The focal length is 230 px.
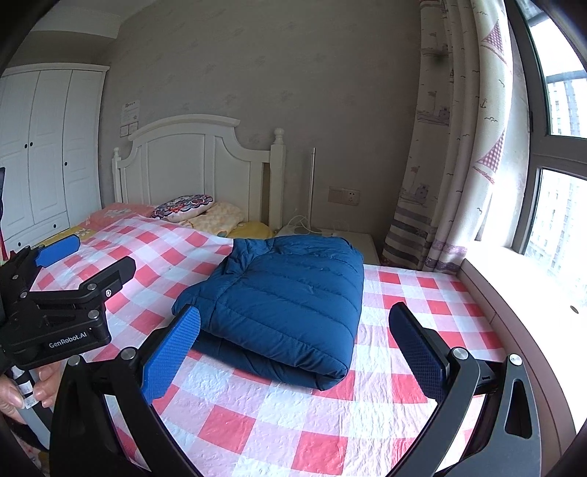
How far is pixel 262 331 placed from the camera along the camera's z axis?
25.5cm

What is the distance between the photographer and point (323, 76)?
102.0 cm

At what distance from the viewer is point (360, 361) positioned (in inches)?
12.49

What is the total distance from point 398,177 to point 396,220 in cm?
33.6

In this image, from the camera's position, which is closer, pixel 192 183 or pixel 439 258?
pixel 439 258

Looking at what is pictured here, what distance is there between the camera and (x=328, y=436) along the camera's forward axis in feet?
0.657

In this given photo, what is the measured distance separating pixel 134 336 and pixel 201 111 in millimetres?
1416

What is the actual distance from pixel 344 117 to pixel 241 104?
619mm

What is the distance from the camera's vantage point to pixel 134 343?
293 millimetres

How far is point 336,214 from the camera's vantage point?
130.1cm

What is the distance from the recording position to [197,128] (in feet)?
4.044

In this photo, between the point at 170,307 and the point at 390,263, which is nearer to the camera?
the point at 170,307

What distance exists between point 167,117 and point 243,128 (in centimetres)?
65.6

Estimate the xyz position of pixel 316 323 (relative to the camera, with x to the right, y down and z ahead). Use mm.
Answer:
(27, 99, 267)

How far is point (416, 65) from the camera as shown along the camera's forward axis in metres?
0.852

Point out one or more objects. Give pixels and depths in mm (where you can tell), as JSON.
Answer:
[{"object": "red-and-white checked sheet", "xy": [279, 415], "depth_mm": 229}, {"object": "curtain", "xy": [455, 147]}, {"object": "folded blue jacket", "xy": [290, 297], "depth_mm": 300}]

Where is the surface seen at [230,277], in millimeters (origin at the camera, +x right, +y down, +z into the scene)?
(-99, 52, 337)

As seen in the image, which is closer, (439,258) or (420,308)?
(420,308)
